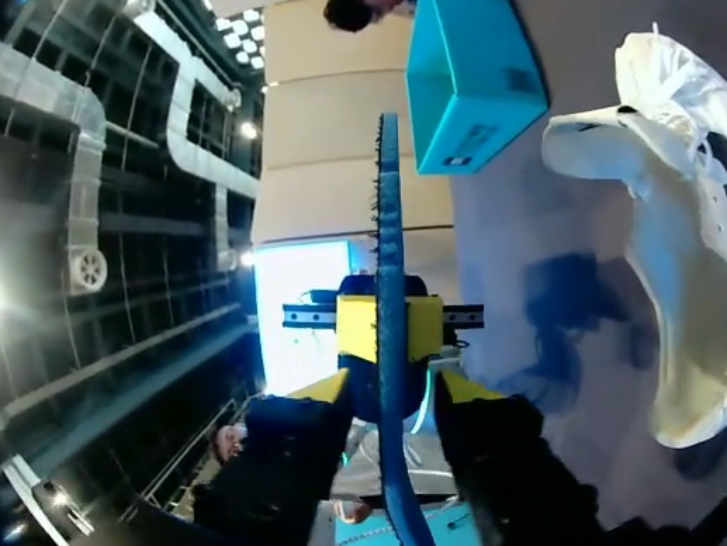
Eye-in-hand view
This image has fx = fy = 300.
I'm trying to figure out if the spot at (405, 121) or the spot at (498, 69) is closer to the camera. Which?
spot at (498, 69)
Now find how far the spot at (405, 121) is from the spot at (156, 353). (in meters) No need to be exact. Number only.
4.9
Who's closer to the camera, the spot at (156, 353) or the spot at (279, 358)?
spot at (279, 358)
For the log: distance between the spot at (255, 230) and the spot at (279, 358) in meters? No need to be exact. Number only.
0.9
